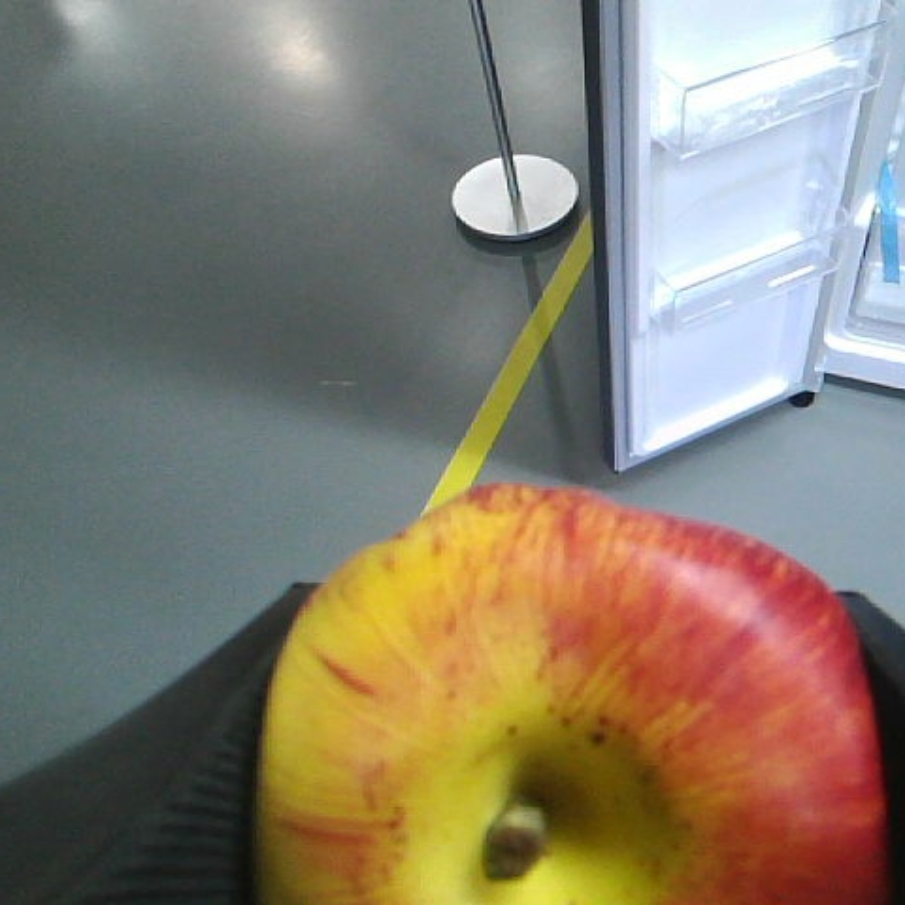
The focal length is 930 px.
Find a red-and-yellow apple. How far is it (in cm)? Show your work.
Pixel: (575, 700)
Edge pixels: (270, 693), (868, 693)
Span in the image = 868 - 270 = 598 px
Real span ≈ 5.8 cm
Depth = focal length × real span / span in the image = 930 × 5.8 / 598 = 9.0 cm
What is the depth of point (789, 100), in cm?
100.8
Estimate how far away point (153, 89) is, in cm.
246.8
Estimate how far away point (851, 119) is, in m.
1.139
